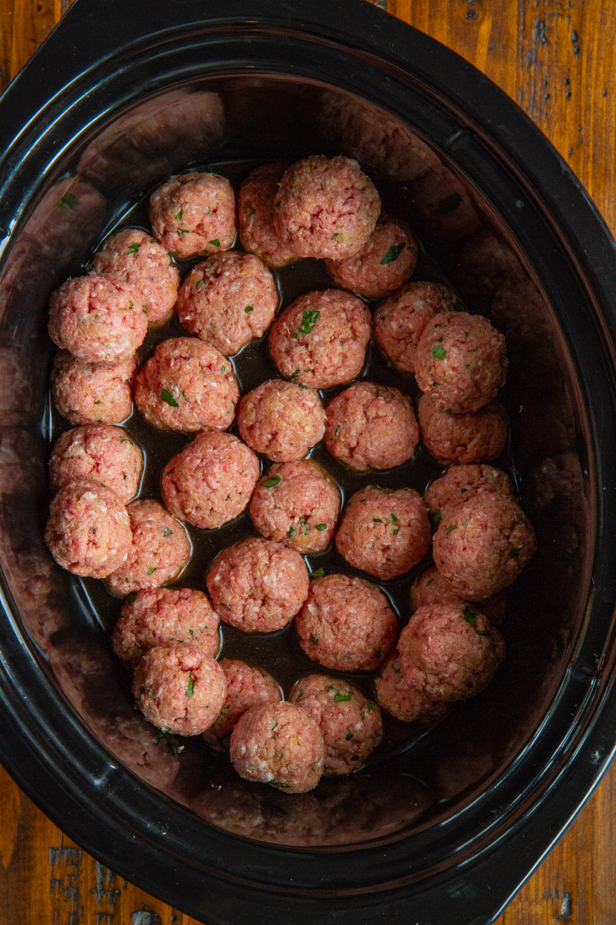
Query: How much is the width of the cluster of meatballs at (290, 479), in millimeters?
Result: Close to 180 mm.
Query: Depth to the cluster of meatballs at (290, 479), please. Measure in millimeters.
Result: Roughly 392 mm.
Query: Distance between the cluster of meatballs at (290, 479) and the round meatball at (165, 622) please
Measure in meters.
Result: The distance is about 0.074 m.
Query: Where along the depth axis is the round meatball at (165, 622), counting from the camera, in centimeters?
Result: Depth: 38.2 cm.
